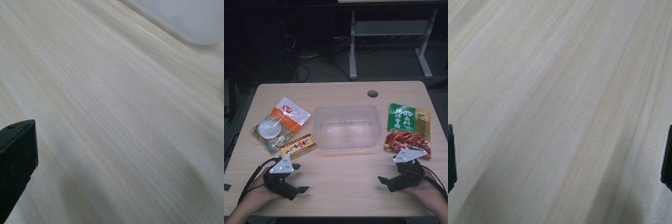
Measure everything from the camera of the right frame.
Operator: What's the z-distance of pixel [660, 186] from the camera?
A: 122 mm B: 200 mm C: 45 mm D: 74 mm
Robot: A
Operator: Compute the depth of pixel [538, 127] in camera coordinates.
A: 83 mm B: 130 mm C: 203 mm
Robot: B
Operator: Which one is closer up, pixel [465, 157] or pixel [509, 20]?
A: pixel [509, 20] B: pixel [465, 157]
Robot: B
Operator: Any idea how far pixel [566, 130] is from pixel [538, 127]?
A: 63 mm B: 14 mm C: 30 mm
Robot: B
